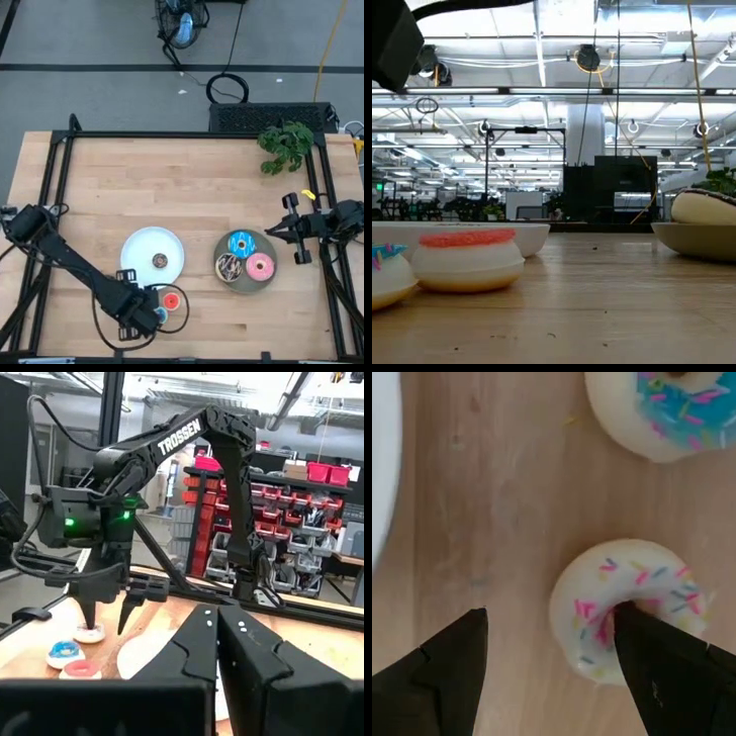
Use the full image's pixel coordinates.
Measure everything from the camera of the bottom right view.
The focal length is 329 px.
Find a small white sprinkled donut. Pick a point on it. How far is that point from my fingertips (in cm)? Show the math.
Where the fingertips would meet: at (548, 614), depth ≈ 11.0 cm
Small white sprinkled donut: at (637, 589), depth ≈ 9.7 cm
Forward = object depth - fingertip depth = 9.7 - 11.0 = -1.3 cm
Right of the fingertips ≈ 2.5 cm
Down from the fingertips ≈ -0.9 cm
Distance = sqrt(forward^2 + right^2 + down^2) = sqrt((-1.3)^2 + 2.5^2 + (-0.9)^2) = 3.0 cm
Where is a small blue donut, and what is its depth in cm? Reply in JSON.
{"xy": [688, 407], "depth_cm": 8.0}
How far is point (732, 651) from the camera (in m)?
0.127
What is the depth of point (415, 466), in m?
0.104
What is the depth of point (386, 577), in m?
0.119
